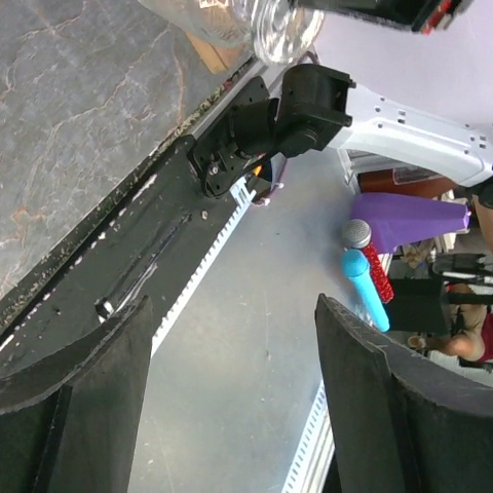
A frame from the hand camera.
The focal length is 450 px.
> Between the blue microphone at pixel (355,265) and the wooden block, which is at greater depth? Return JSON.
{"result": "blue microphone"}
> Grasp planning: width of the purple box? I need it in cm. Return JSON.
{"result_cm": 8.7}
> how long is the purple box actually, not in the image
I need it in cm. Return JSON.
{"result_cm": 17.4}
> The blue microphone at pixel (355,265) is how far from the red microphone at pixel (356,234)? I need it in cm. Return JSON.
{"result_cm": 5.7}
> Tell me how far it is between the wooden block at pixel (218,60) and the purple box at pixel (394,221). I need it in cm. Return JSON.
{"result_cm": 45.9}
